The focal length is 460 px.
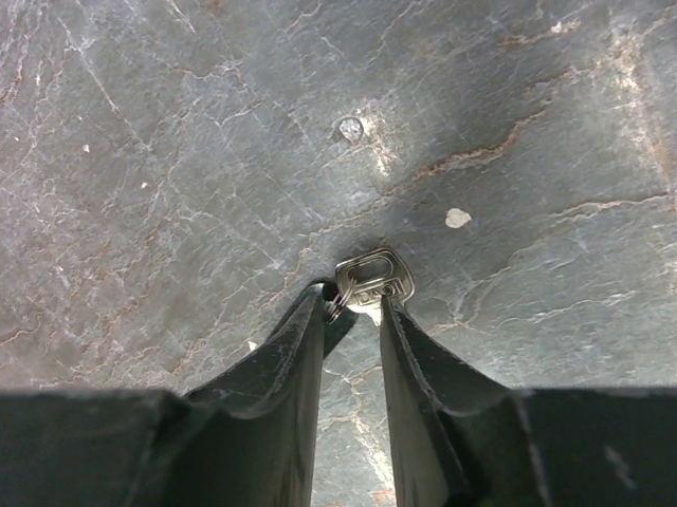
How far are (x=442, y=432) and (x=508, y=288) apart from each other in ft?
0.31

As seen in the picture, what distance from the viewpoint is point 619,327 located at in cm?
13.0

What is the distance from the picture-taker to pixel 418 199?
0.14 m

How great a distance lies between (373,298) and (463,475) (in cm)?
9.9

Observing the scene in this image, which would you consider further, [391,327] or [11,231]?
[11,231]

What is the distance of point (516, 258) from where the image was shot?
132 mm

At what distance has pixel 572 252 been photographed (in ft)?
0.41

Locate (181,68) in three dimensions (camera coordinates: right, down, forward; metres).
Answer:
(-0.049, -0.058, 0.144)

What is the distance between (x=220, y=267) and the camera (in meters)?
0.17

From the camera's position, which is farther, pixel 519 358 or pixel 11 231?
pixel 11 231

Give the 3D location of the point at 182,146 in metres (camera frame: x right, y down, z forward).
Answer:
(-0.052, -0.036, 0.156)

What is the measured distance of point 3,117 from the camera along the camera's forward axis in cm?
17.8

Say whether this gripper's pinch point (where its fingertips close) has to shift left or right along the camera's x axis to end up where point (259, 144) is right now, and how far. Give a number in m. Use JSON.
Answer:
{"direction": "left", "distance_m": 0.029}

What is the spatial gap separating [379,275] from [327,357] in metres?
0.04

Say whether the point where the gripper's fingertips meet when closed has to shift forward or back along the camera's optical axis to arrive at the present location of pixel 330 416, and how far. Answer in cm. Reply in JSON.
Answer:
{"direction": "forward", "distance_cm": 3.7}

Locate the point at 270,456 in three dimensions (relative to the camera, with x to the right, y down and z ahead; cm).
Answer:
(-0.9, 2.9, 6.4)

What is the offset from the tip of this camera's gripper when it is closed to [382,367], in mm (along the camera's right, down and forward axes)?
(11, 21, 6)

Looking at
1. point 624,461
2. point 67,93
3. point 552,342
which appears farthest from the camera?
point 67,93

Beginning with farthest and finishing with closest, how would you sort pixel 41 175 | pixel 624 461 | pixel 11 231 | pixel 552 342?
pixel 11 231, pixel 41 175, pixel 552 342, pixel 624 461

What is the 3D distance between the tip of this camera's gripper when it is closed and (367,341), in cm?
2.1

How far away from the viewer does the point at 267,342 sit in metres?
0.10

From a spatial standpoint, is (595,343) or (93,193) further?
(93,193)

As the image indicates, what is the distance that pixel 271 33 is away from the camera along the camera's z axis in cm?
13.0

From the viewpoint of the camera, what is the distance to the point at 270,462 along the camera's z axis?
0.06 meters

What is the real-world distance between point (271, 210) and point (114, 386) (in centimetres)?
13.9

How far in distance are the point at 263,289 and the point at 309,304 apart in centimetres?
3.9

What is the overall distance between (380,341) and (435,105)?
82mm
